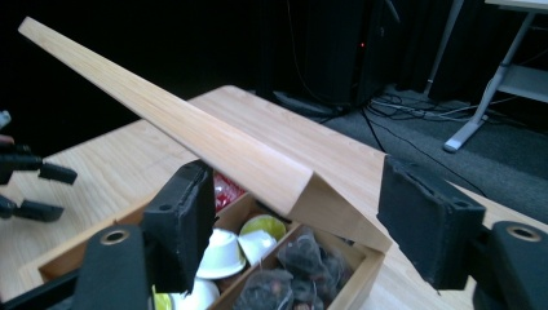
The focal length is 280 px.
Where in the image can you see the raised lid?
(193,129)

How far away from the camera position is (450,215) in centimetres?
6.6

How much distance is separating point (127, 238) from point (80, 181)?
0.46m

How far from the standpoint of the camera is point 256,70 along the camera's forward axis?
1.64 m

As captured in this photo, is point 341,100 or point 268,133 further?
point 341,100

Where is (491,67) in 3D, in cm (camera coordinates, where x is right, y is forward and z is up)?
(133.2, 170.2, 53.3)

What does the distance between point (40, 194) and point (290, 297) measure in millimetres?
411

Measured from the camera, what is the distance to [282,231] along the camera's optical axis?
0.31 m

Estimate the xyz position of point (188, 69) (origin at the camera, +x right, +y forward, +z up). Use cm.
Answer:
(-41.0, 134.4, 41.2)

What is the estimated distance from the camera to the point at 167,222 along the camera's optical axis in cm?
6.4

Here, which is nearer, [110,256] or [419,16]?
[110,256]

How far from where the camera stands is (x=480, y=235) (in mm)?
67

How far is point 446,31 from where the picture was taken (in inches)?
71.19

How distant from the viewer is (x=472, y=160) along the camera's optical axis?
4.753ft

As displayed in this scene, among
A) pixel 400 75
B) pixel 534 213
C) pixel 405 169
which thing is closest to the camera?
pixel 405 169

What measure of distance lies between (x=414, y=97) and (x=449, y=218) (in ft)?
7.25

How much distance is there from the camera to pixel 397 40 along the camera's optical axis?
183.2cm

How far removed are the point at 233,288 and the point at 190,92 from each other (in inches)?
51.97
